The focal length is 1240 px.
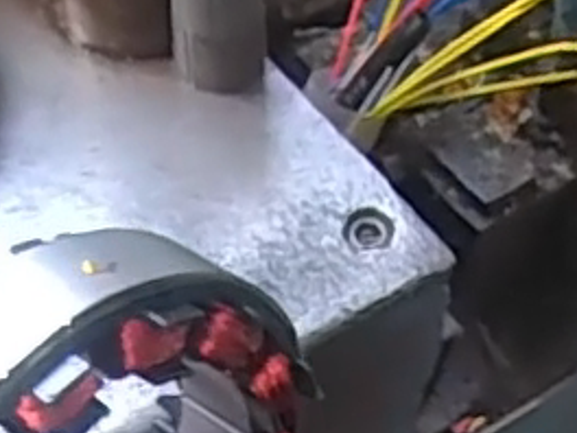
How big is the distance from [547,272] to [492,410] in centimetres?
7.8

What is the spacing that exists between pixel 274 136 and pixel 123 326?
27.8 centimetres

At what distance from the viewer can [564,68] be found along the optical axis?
0.61m

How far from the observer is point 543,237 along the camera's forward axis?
63.9 cm

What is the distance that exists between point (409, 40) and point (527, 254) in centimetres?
12.9

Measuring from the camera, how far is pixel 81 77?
53.2 centimetres

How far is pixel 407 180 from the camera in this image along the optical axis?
0.63 metres

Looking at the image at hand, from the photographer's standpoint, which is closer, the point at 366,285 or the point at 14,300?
the point at 14,300

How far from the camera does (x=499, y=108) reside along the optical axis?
25.08 inches

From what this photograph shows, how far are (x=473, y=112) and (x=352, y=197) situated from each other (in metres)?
0.17

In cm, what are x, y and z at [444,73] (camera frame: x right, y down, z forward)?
(7.8, -7.1, 63.2)

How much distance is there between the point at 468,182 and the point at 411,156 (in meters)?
0.03

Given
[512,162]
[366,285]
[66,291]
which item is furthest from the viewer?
[512,162]

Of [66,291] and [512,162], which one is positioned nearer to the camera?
[66,291]

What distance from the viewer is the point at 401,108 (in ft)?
2.07

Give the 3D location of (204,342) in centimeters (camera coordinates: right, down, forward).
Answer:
(-1.8, 2.6, 25.9)

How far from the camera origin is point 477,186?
608 mm

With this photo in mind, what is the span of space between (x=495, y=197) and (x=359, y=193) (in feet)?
0.43

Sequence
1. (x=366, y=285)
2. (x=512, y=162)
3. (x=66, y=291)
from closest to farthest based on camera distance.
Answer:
1. (x=66, y=291)
2. (x=366, y=285)
3. (x=512, y=162)

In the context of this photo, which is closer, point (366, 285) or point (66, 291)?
point (66, 291)

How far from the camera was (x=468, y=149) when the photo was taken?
2.043 ft

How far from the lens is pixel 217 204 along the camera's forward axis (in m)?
0.49

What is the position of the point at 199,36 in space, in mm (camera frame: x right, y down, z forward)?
(-36, -73, 505)
